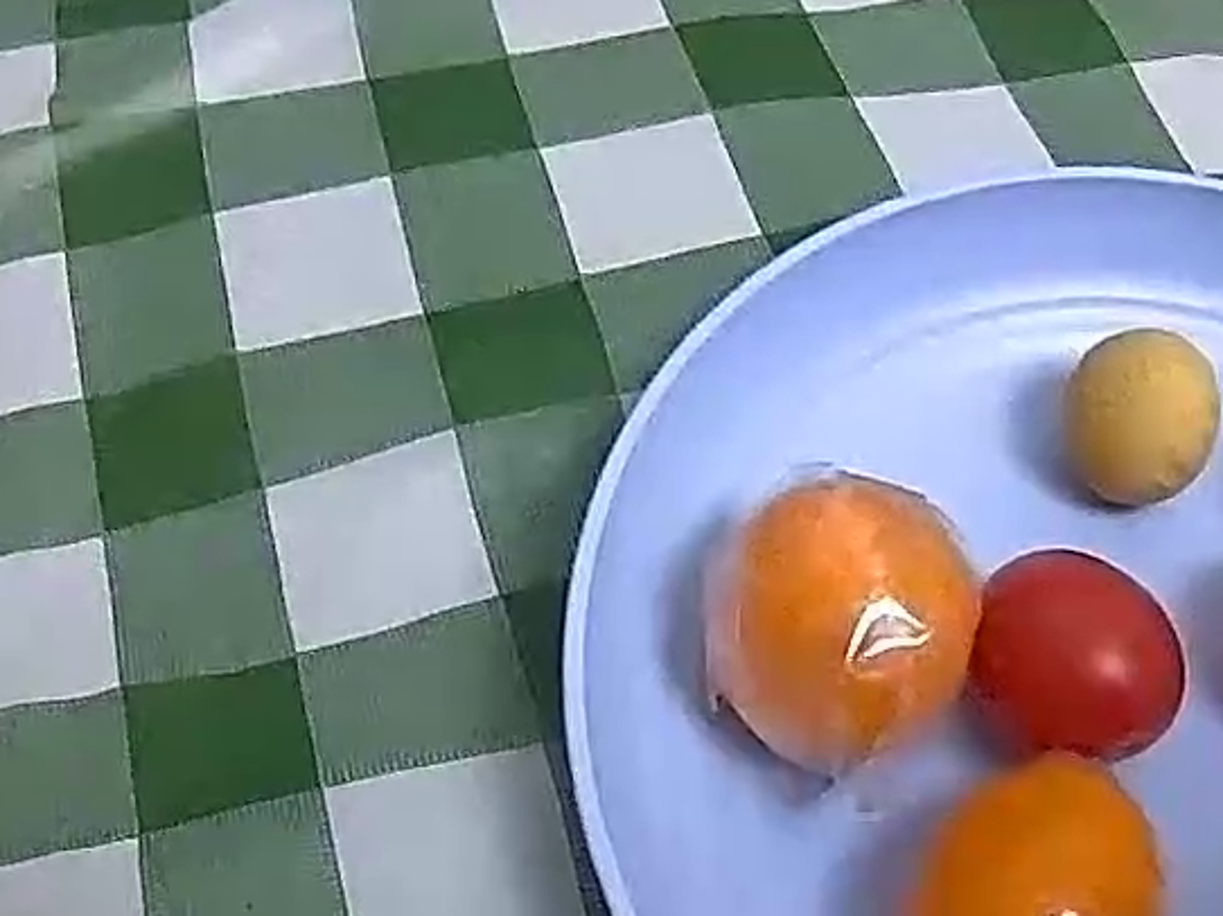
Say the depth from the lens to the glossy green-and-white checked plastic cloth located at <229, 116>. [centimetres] 29.3 centimetres.
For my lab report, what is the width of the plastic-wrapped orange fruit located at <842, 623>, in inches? 1.5 inches.
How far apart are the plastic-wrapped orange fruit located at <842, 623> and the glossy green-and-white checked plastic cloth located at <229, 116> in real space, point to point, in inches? 6.3 inches.
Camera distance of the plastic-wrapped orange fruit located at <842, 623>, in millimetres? 217 millimetres.
